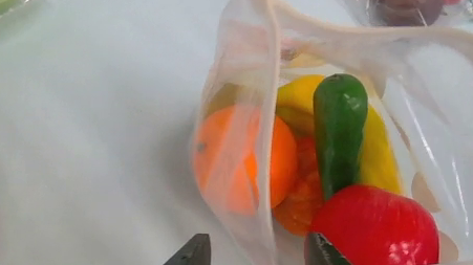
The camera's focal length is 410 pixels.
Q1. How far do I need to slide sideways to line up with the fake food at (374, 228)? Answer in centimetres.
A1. 6.4 cm to the right.

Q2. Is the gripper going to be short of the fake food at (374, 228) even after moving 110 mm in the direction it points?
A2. No

